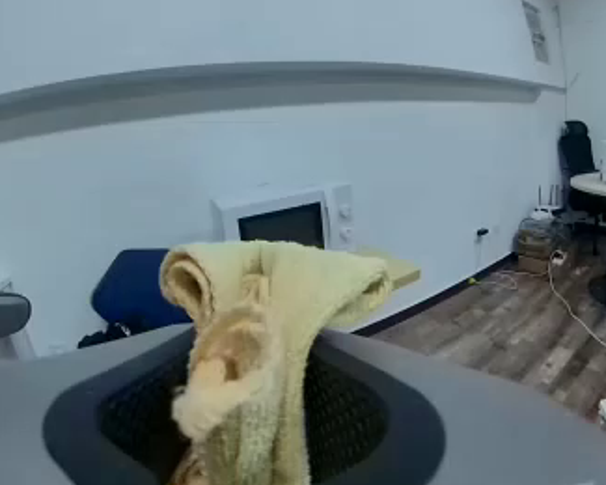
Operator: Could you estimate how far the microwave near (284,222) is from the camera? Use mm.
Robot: about 856 millimeters
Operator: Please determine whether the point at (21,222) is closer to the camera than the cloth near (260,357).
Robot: no
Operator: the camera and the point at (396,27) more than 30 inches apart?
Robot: yes
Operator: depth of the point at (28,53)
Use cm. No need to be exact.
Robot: about 56 centimeters
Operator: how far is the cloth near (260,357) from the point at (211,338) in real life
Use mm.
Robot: about 16 millimeters
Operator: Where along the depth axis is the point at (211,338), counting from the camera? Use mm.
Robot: about 83 millimeters
